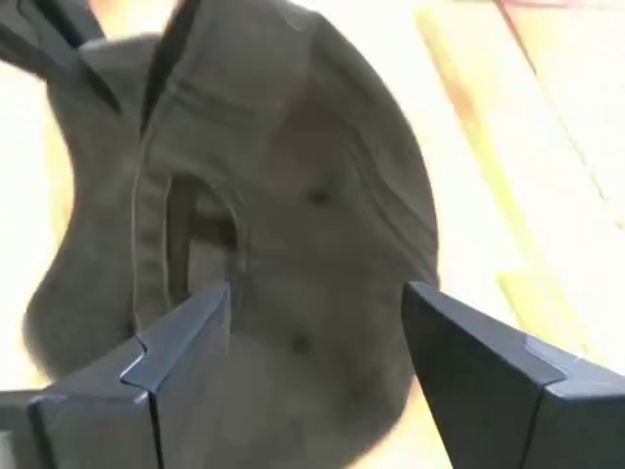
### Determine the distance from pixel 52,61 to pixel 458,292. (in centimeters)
20.5

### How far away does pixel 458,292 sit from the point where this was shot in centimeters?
20.8

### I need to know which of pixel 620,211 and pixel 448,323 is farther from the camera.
pixel 620,211

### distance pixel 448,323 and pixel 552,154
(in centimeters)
17.0

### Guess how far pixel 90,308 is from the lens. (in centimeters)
22.4

